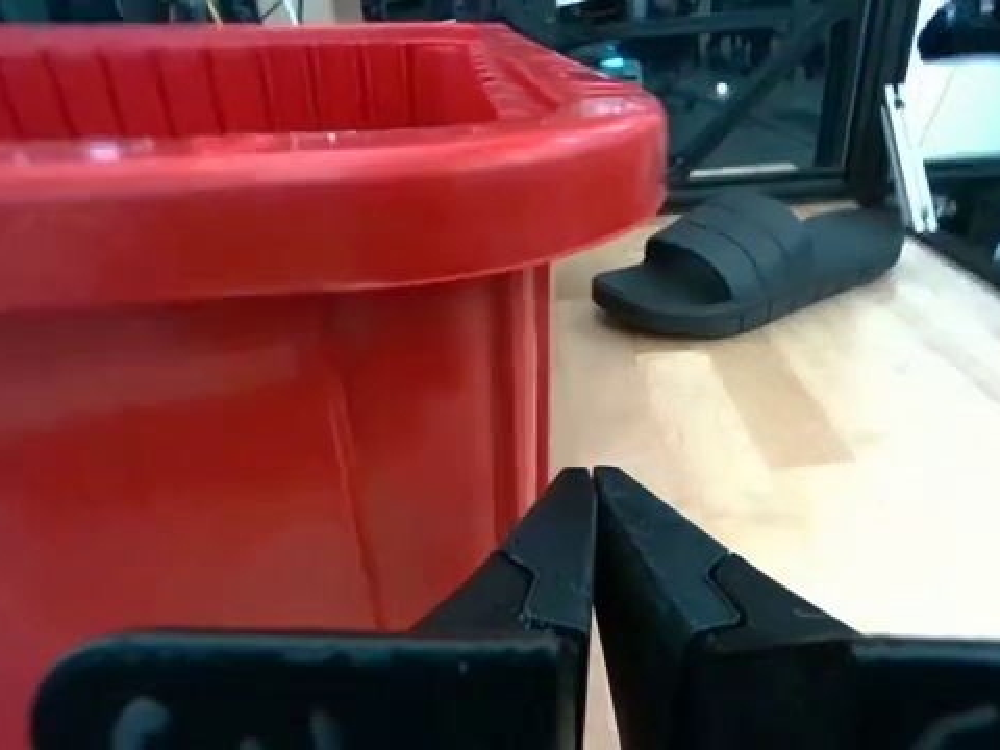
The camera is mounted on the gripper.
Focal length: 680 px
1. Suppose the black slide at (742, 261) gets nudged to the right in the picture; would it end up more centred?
no
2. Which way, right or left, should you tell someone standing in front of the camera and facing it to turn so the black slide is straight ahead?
left
